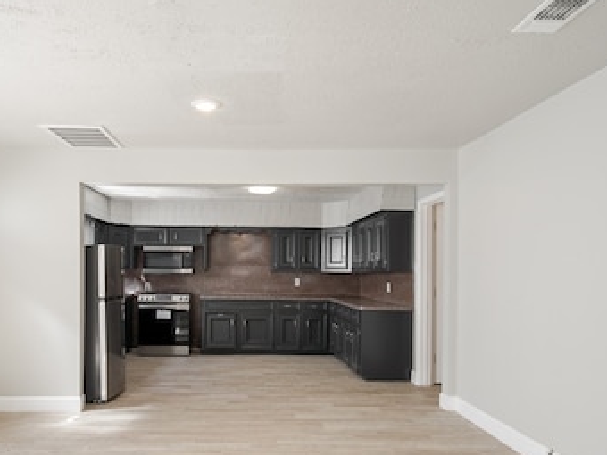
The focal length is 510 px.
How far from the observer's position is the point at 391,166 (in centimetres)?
486

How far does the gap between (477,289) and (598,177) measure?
1.58 m

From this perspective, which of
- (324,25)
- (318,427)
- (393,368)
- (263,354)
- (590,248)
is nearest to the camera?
(324,25)

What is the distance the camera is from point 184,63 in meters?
2.73

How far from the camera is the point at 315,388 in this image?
18.1 ft

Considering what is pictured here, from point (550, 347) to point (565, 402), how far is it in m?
0.35

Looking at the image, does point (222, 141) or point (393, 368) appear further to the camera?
point (393, 368)

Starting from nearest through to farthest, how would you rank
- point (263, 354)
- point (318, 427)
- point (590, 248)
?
point (590, 248), point (318, 427), point (263, 354)

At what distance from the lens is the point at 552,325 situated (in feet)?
11.4

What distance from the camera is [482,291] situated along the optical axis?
441 centimetres

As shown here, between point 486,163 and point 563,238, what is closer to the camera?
point 563,238

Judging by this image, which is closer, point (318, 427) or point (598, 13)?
point (598, 13)

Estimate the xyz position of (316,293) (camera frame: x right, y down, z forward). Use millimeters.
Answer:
(177, 1123, 8463)

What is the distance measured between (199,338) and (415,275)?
3.60 meters

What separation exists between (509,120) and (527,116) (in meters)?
0.21

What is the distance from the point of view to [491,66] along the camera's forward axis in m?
3.02

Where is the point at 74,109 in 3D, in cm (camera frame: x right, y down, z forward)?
(-159, -81, 341)

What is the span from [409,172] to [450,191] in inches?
16.9

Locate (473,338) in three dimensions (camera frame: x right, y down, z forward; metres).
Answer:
(1.43, 0.97, 4.53)

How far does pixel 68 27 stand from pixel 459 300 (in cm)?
387

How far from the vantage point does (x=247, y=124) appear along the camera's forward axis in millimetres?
3861

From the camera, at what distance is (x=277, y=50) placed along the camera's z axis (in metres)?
2.64

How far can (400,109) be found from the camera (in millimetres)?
3701
